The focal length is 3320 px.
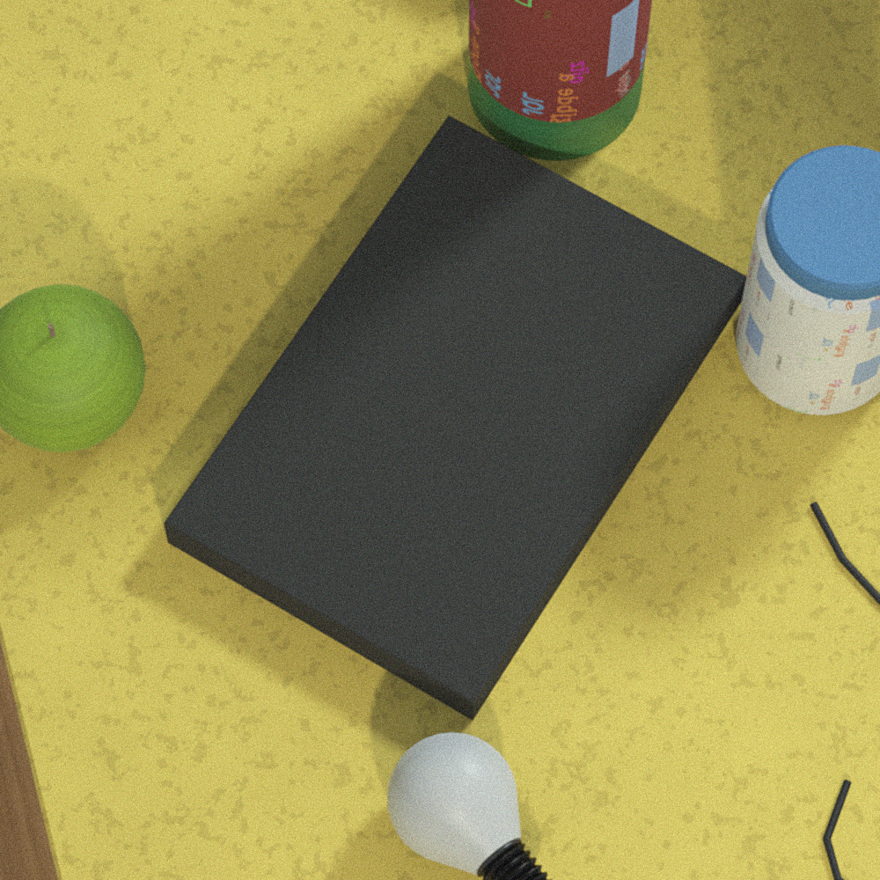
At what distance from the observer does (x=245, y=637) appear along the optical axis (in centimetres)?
156.1

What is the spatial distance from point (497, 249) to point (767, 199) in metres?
0.155

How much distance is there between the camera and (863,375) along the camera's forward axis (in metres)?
1.566

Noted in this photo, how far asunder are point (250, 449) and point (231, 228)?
5.29 inches

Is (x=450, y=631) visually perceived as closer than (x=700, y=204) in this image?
Yes

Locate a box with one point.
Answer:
(457, 415)

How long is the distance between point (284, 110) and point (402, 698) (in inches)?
12.52

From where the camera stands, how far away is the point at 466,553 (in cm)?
154.9

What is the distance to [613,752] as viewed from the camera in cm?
153.9

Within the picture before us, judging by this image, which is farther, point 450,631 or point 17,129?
point 17,129

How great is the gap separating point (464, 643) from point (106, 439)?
199mm

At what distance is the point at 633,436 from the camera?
157.3 cm

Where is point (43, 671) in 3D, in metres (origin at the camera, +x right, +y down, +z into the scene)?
(-0.186, 0.108, 1.555)

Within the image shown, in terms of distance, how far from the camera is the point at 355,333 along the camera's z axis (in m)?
1.594

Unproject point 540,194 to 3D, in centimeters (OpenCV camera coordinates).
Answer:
(4.9, -12.0, 162.4)

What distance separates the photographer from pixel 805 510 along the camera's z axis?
1.587 meters

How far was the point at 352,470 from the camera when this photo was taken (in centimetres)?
156.6
